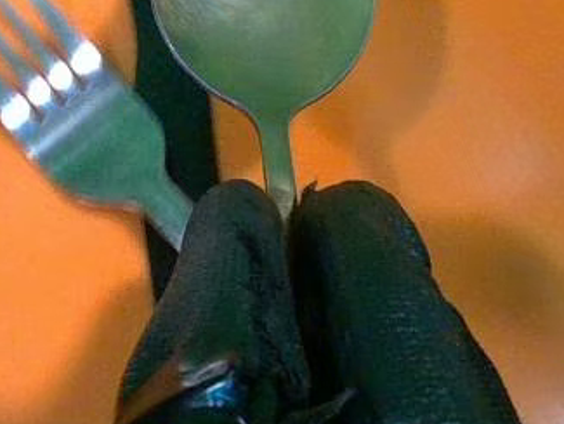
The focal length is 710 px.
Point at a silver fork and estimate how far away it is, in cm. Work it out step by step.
Location: (70, 113)
Edge pixels: (19, 144), (109, 64)
Apparent span = √((109 − 19)² + (144 − 64)²) = 120 px
Real span ≈ 2.5 cm
Depth = focal length × real span ÷ apparent span = 710 × 2.5 ÷ 120 = 14.8 cm
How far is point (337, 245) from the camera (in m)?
0.080
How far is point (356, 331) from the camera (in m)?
0.068
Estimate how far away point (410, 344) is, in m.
0.065
